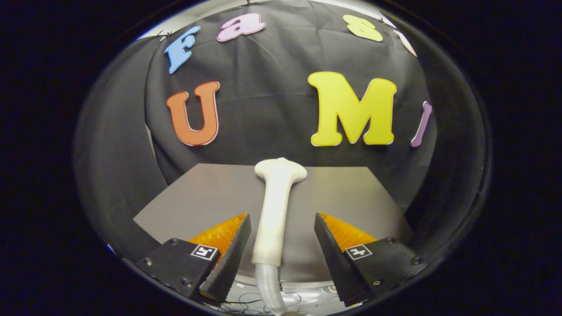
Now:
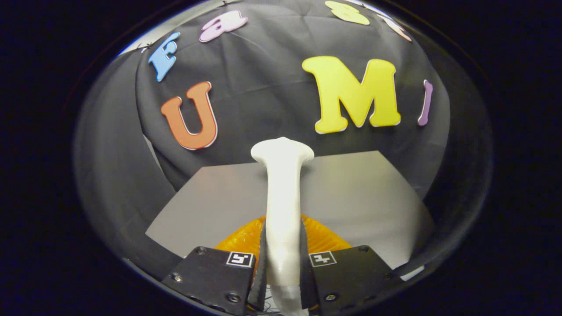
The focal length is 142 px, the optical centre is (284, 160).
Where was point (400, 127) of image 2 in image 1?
[392, 147]
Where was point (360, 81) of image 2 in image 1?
[359, 100]
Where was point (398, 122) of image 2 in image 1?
[390, 141]
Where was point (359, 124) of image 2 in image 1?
[353, 141]
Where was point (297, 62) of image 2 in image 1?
[304, 75]
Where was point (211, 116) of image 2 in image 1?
[214, 116]
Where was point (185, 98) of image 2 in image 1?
[192, 95]
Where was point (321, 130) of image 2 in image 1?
[316, 143]
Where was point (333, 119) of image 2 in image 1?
[329, 134]
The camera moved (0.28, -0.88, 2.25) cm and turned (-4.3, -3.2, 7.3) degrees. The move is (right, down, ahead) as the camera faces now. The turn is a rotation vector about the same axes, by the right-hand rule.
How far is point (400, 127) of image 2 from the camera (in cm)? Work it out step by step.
In image 1: (392, 147)
Lens distortion: too large to triangulate
Depth ≈ 40.9 cm
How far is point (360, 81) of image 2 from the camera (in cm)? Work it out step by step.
In image 1: (359, 100)
Lens distortion: too large to triangulate
Depth ≈ 34.5 cm
